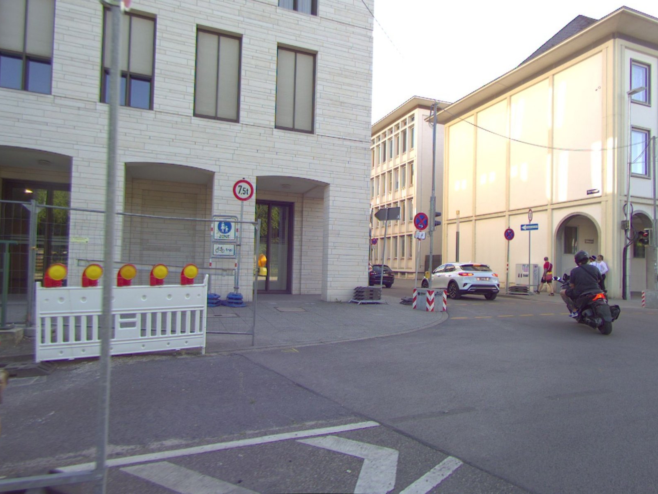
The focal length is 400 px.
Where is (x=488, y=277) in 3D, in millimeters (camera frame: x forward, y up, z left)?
(15714, -1129, -6144)

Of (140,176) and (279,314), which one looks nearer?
(279,314)

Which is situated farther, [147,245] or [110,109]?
[147,245]

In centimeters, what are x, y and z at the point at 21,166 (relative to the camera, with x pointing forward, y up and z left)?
(1228, 236, 947)

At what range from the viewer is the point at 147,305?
18.6 feet

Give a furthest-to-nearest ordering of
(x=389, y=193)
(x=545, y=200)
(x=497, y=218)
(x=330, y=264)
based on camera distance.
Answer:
(x=389, y=193) > (x=497, y=218) > (x=545, y=200) > (x=330, y=264)

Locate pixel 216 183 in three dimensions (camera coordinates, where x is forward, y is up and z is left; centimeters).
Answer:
(1164, 175, 324)

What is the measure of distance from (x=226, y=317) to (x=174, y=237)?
645cm

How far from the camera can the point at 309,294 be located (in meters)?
14.1

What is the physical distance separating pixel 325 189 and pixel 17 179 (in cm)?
970

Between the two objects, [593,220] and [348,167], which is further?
[593,220]

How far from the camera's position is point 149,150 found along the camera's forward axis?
36.3ft

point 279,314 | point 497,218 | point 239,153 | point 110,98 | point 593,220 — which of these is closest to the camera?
point 110,98

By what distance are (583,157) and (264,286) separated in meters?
15.8

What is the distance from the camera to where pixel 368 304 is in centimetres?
1185

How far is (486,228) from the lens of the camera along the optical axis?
2487cm

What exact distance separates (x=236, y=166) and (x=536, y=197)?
54.9 ft

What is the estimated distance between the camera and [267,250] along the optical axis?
15522 millimetres

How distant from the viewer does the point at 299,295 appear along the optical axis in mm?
13534

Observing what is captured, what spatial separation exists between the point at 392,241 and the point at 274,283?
84.1 ft

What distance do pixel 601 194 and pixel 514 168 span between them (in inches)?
215

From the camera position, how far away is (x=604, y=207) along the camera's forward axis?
1808 centimetres

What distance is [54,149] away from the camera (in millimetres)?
10194
